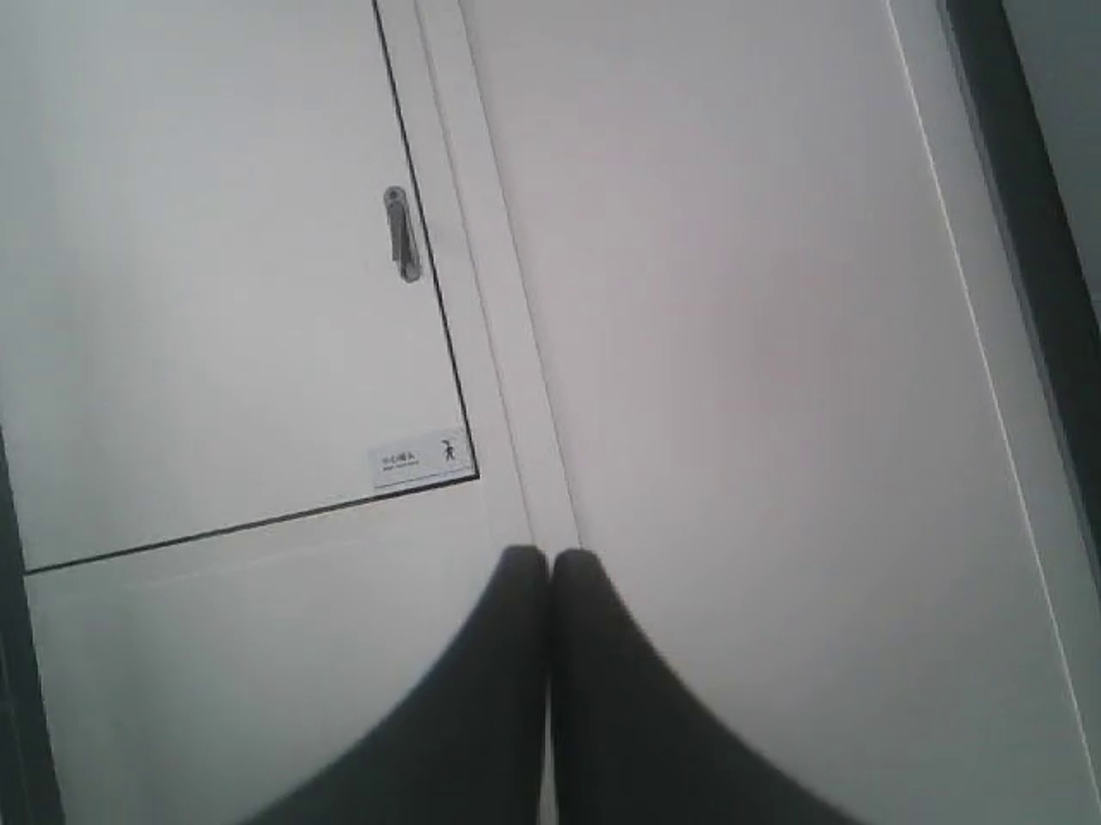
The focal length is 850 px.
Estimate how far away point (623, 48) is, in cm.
117.0
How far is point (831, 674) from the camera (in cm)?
112.8
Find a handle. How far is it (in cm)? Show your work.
Position in the image: (401, 234)
Edges: (392, 186), (411, 282)
Apparent size = √((411 - 392)² + (282 - 186)²) = 98 px
Real size ≈ 13.5 cm
Distance = focal length × real size / apparent size = 850 × 13.5 / 98 = 117.1 cm
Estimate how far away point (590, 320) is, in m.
1.178
